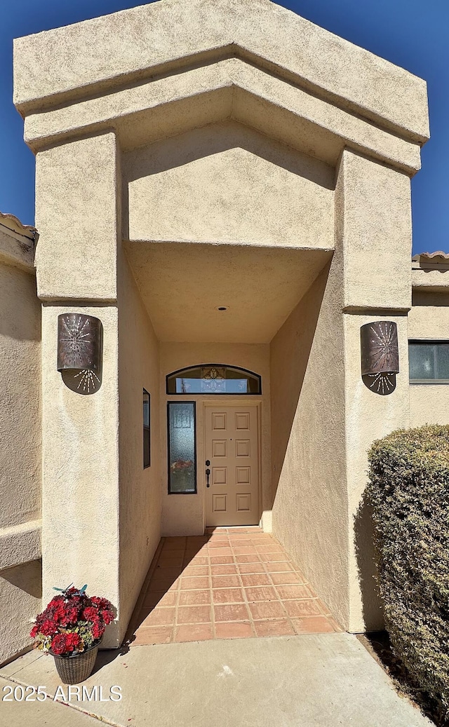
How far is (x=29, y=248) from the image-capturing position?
3.34 meters

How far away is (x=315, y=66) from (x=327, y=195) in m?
1.19

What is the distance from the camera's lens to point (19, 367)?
3.29m

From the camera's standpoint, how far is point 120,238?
3553 mm

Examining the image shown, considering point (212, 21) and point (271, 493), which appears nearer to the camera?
point (212, 21)

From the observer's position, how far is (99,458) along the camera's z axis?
3.30 metres

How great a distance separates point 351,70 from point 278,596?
18.7 feet

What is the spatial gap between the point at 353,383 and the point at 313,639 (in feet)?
8.03

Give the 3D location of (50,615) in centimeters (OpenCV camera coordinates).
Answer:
(-139, 202, 290)

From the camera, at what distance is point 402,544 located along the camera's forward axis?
281cm

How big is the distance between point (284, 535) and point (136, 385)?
11.5 ft

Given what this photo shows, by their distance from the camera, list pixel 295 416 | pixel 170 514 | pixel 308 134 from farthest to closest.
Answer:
pixel 170 514 → pixel 295 416 → pixel 308 134

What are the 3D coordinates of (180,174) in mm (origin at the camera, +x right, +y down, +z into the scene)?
(-451, -1940, 3732)

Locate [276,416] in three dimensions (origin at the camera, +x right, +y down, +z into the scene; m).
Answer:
(0.96, 0.98, 6.67)

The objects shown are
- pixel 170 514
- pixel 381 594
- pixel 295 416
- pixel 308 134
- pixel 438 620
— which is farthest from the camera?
pixel 170 514

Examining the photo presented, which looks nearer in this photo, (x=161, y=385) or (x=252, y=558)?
(x=252, y=558)

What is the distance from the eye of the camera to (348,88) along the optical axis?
3596 millimetres

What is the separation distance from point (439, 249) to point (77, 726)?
6067mm

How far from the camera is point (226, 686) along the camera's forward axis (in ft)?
9.32

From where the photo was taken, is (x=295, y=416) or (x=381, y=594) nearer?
(x=381, y=594)

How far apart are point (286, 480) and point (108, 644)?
3.34 metres

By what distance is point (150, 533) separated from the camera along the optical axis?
5.38 meters

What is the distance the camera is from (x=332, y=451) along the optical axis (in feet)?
12.8
